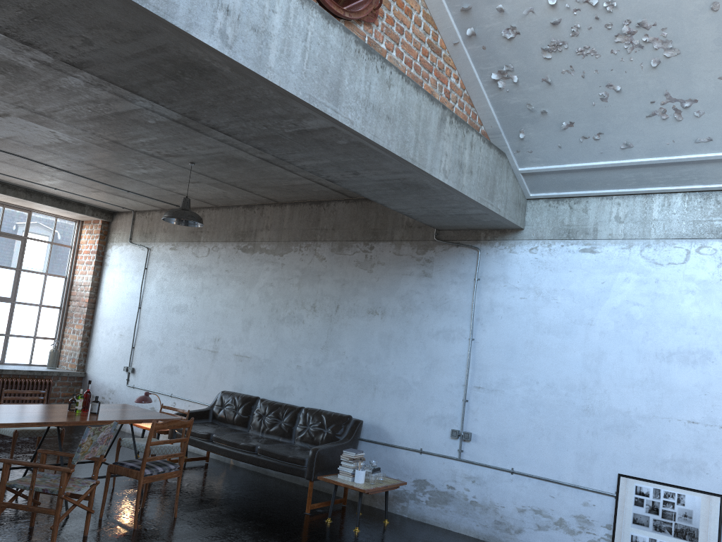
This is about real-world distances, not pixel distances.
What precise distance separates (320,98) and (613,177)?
358 cm

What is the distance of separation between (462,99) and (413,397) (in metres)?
3.53

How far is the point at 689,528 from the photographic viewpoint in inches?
221

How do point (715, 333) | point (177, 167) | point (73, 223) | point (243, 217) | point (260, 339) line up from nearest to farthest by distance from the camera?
point (715, 333), point (177, 167), point (260, 339), point (243, 217), point (73, 223)

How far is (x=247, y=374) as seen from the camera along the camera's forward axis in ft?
30.2

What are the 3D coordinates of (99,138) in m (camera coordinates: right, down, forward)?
(-2.99, -1.51, 7.15)

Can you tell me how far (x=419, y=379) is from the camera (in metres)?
7.52

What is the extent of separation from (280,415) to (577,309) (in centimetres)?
401

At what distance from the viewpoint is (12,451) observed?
6.84 m

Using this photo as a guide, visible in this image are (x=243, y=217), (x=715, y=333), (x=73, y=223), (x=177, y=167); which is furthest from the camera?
(x=73, y=223)

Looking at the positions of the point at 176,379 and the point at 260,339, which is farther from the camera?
the point at 176,379

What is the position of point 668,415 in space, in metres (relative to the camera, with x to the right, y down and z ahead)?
(2.90, 1.36, 5.90)

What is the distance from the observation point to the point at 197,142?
683 cm

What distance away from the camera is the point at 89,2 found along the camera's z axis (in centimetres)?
309

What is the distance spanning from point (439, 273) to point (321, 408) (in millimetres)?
2437

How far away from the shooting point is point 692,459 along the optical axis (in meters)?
5.73

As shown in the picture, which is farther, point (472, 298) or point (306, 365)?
point (306, 365)

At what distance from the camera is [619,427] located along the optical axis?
6134mm

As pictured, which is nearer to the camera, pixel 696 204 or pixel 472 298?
pixel 696 204

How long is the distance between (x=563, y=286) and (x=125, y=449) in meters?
6.65

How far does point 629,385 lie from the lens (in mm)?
6145

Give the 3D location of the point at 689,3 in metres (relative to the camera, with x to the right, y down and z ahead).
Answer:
(2.42, -1.97, 4.61)

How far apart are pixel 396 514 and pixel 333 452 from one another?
1089mm
